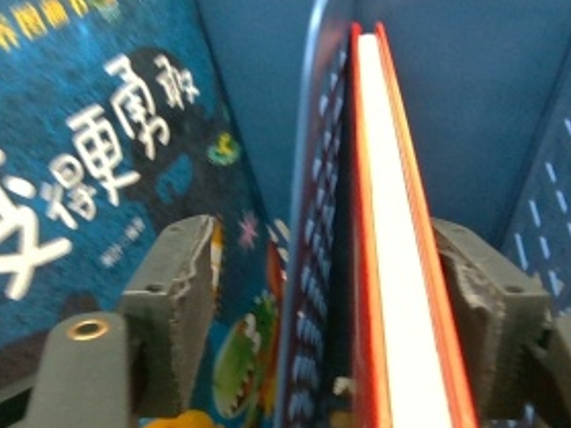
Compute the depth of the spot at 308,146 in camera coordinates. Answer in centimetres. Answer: Approximately 11.6 centimeters
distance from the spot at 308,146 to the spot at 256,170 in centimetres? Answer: Approximately 11.9 centimeters
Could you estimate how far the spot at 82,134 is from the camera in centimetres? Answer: Approximately 12.9 centimeters
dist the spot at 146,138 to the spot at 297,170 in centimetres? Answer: Approximately 6.9 centimeters
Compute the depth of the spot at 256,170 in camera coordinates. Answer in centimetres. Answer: Approximately 23.3 centimeters
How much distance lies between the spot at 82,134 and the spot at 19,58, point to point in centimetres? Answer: Approximately 2.6 centimeters
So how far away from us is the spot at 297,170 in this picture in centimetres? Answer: Approximately 11.4 centimeters
